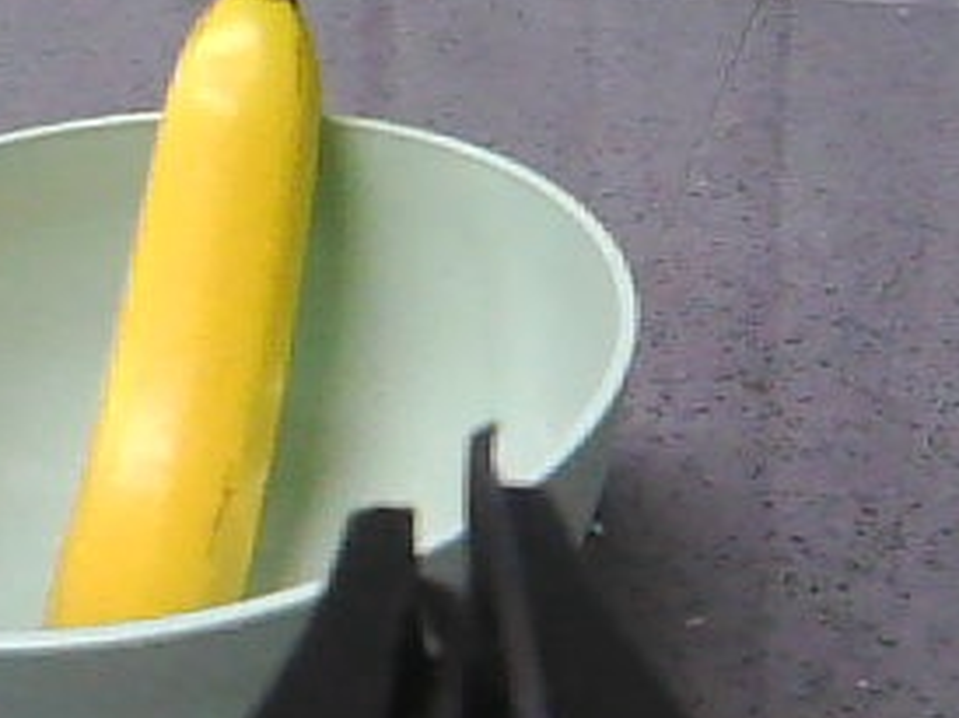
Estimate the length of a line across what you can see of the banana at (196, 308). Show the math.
True span ≈ 3.8 cm
Edges: (127, 292), (290, 330)
Span in pixels = √((290 − 127)² + (330 − 292)²) = 167 px
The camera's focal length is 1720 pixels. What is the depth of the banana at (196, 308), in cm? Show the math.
Depth = focal length × true span / span in pixels = 1720 × 3.8 / 167 = 39.1 cm
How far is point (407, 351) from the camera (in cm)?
42.1
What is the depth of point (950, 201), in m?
0.588
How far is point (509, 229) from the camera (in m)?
0.395
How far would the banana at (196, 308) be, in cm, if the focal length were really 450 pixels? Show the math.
Depth = focal length × true span / span in pixels = 450 × 3.8 / 167 = 10.2 cm
